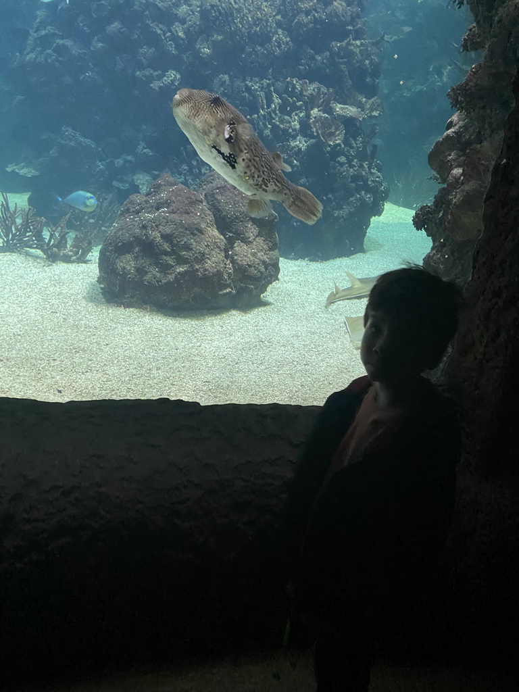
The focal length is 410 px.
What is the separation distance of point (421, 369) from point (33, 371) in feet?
14.0

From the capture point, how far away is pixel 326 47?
1367cm

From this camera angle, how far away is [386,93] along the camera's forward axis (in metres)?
19.0

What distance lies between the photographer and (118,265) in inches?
283

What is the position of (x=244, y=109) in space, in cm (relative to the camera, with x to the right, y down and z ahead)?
(-48, -749, 1312)

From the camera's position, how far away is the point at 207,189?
849 centimetres

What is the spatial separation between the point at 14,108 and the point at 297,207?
709 inches

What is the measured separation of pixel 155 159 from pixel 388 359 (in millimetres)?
14797

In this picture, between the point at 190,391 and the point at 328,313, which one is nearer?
the point at 190,391

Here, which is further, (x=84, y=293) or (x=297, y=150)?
(x=297, y=150)

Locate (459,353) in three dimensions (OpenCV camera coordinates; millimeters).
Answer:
(851, 30, 1758)

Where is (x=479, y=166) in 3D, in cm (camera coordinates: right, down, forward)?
(176, -144, 331)

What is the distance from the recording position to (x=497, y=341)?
1.56 metres

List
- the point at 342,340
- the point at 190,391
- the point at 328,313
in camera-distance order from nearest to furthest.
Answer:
the point at 190,391
the point at 342,340
the point at 328,313

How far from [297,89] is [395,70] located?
375 inches

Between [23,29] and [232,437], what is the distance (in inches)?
861

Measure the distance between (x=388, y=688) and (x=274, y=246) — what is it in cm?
736

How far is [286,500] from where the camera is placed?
1.71 m

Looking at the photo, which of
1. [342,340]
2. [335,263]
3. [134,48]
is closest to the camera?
[342,340]

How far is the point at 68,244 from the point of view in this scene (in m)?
11.4

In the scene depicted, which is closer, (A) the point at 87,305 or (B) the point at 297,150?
(A) the point at 87,305

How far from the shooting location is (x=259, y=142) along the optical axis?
2299 mm

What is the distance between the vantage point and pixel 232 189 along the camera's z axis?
8297 millimetres
